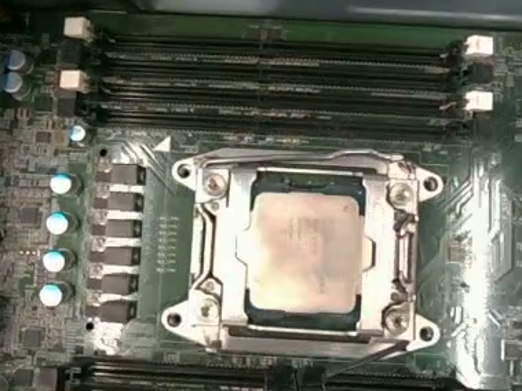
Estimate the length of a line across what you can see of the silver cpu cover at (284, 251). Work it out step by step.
Real size ≈ 8.2 cm
Opposite edges: (193, 249), (415, 255)
Apparent size = √((415 − 193)² + (255 − 249)²) = 222 px
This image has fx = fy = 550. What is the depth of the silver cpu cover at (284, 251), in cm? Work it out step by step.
Distance from the camera = focal length × real size ÷ apparent size = 550 × 8.2 ÷ 222 = 20.3 cm
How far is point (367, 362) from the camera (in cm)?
20.0
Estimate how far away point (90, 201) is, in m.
0.209
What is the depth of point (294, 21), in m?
0.215
